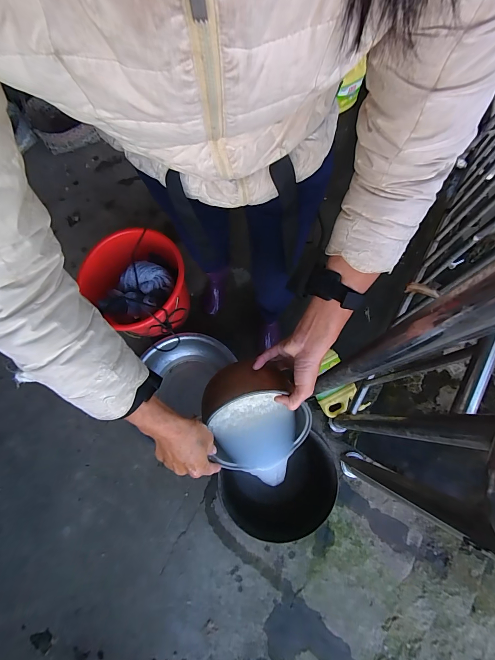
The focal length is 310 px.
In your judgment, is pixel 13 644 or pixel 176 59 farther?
pixel 13 644

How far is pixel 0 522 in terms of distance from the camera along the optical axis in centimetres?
118.5

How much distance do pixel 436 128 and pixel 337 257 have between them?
6.11 inches

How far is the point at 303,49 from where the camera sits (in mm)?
161

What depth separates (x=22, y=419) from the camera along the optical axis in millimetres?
1278

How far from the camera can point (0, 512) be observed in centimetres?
118.9

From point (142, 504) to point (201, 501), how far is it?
0.703 feet

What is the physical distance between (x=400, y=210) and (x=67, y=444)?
4.533ft

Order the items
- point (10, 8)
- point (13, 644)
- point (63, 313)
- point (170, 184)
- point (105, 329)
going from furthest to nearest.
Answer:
point (13, 644), point (170, 184), point (105, 329), point (63, 313), point (10, 8)

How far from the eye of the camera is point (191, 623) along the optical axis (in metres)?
1.05

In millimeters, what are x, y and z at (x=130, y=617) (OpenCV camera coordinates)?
(-395, 970, 1049)

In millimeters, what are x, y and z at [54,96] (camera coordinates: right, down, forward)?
(-101, -123, 163)

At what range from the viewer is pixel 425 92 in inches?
8.53

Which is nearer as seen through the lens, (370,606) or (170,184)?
(170,184)

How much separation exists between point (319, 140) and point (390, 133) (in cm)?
19.2

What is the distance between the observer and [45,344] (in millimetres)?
269

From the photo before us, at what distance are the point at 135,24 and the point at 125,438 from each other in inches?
50.60

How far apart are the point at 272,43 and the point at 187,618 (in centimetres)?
146.1

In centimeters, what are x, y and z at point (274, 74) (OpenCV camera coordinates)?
(1.5, -13.9, 16.9)

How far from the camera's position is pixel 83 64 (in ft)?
0.47

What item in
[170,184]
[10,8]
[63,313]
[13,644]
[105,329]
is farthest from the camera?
[13,644]

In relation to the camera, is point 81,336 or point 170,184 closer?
point 81,336

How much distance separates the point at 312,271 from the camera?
1.385 feet
